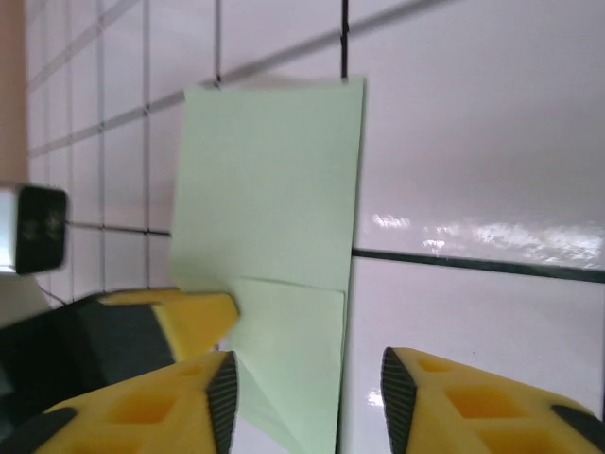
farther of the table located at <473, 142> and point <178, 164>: point <178, 164>
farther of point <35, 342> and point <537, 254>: point <35, 342>
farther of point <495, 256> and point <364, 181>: point <364, 181>
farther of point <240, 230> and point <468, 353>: point <240, 230>
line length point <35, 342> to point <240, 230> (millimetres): 113
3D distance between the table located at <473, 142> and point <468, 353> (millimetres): 77
